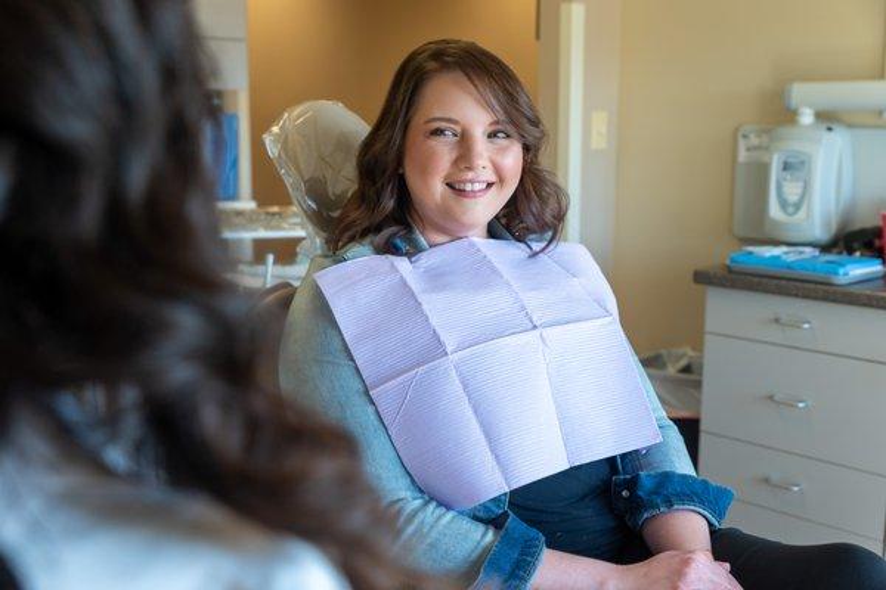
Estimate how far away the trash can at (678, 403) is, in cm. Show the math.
Opposite edges: (641, 356), (697, 469)
Actual size ~ 35.5 cm
Size in pixels = sqrt((697 - 641)**2 + (469 - 356)**2) = 126 px
Focal length ~ 1020 px
Depth = focal length * actual size / size in pixels = 1020 * 35.5 / 126 = 287.4 cm
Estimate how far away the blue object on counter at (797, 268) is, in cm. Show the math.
Opposite edges: (727, 256), (885, 272)
Actual size ~ 38.4 cm
Size in pixels = sqrt((885 - 727)**2 + (272 - 256)**2) = 159 px
Depth = focal length * actual size / size in pixels = 1020 * 38.4 / 159 = 246.3 cm
